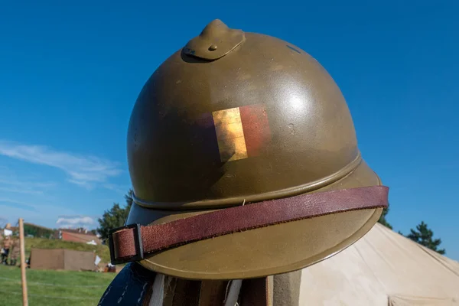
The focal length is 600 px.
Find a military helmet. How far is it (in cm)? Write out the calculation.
Pixel: (244, 157)
Edge pixels: (198, 36), (285, 270)
Size in the image = sqrt((285 - 198)**2 + (270 - 36)**2) = 250 px
Actual size ~ 20.4 cm
Depth = focal length * actual size / size in the image = 600 * 20.4 / 250 = 49.0 cm
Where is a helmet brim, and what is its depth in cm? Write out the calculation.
Pixel: (263, 240)
Edge pixels: (141, 263), (380, 215)
Size in the image = sqrt((380 - 141)**2 + (263 - 215)**2) = 244 px
Actual size ~ 18.7 cm
Depth = focal length * actual size / size in the image = 600 * 18.7 / 244 = 46.0 cm
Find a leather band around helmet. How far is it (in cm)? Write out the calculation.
Pixel: (239, 220)
Edge pixels: (111, 245), (386, 190)
Size in the image = sqrt((386 - 111)**2 + (245 - 190)**2) = 280 px
Actual size ~ 22.2 cm
Depth = focal length * actual size / size in the image = 600 * 22.2 / 280 = 47.6 cm
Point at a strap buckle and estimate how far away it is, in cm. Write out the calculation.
Pixel: (135, 243)
Edge pixels: (118, 264), (137, 223)
Size in the image = sqrt((137 - 118)**2 + (264 - 223)**2) = 45 px
Actual size ~ 3.6 cm
Depth = focal length * actual size / size in the image = 600 * 3.6 / 45 = 48.0 cm
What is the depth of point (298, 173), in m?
0.493
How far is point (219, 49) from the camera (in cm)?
51.3
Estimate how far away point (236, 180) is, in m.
0.484
